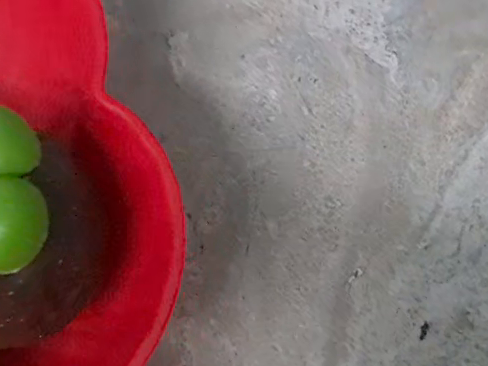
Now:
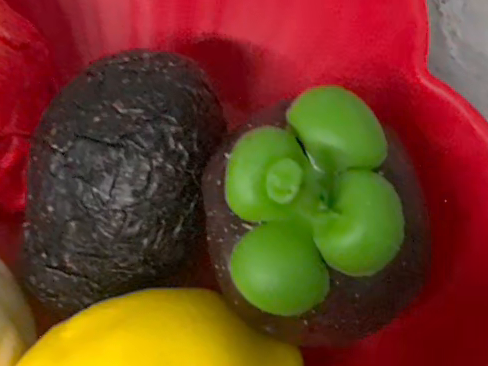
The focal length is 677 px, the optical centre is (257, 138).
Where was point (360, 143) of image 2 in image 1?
[9, 152]
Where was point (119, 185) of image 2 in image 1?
out of view
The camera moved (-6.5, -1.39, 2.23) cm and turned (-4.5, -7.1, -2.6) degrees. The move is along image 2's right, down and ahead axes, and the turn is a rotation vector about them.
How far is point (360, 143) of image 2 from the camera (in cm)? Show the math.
Match in image 1: (9, 152)
Lens distortion: small
With the camera's turn undone = (9, 152) rotated by (4.5, 7.1, 2.6) degrees = (101, 90)
Shift in x = 101 − 360 = -259 px
Pixels from centre = 101 − 257 = -156 px
Depth = (focal length × move right − pixels from centre × move ahead) ÷ shift = (677 × (-6.5) − (-156) × 2.23) ÷ (-259) = (-4400.5 − (-347.88)) ÷ (-259) = -4052.62 ÷ (-259) = 15.6 cm
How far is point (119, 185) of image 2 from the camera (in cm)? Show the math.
Match in image 1: out of view, so can't triangulate
Depth ≈ 18.1 cm
